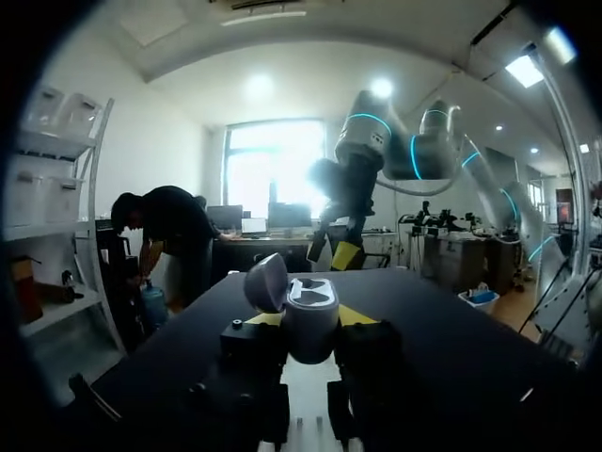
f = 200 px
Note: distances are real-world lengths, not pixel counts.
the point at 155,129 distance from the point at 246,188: 1.72m
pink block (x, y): no pink block in this image
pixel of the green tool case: not in this picture
